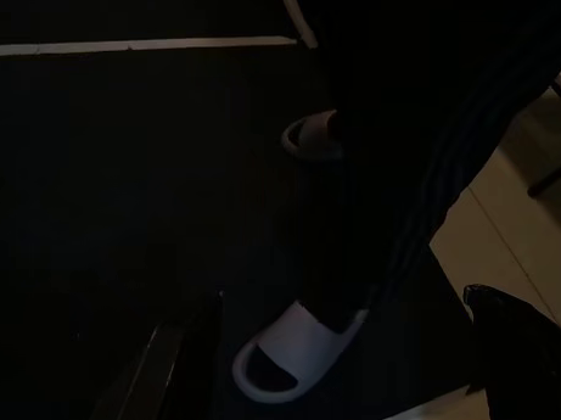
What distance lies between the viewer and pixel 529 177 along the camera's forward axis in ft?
3.178

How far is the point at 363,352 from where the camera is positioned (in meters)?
0.677

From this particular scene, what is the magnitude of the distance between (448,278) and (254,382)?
0.372 meters

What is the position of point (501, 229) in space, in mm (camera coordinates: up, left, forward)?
(-36, -405, 883)

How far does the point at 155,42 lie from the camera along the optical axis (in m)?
0.954

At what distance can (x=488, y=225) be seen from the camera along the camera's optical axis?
88.1cm

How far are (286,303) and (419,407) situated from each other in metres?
0.227

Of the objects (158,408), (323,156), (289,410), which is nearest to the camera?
(158,408)

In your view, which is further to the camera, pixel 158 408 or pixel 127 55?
pixel 127 55

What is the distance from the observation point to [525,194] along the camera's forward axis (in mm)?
940

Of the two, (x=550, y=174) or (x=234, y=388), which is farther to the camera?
(x=550, y=174)

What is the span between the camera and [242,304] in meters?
0.680

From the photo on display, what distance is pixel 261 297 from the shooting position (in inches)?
27.20

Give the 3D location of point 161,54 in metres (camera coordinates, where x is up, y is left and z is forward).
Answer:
(0.290, 0.222, 0.937)

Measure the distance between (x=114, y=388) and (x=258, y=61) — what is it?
0.959m

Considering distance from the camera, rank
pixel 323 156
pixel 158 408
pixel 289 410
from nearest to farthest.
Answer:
pixel 158 408, pixel 289 410, pixel 323 156

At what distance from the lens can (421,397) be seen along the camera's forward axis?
66.0 centimetres

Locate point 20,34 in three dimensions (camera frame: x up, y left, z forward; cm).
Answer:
(31.3, 46.4, 90.8)

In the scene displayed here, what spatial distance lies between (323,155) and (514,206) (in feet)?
1.268

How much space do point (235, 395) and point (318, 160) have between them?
41.9cm

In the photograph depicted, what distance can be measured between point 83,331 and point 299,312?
0.269 meters

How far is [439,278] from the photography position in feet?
2.597

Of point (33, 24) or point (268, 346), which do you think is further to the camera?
point (33, 24)
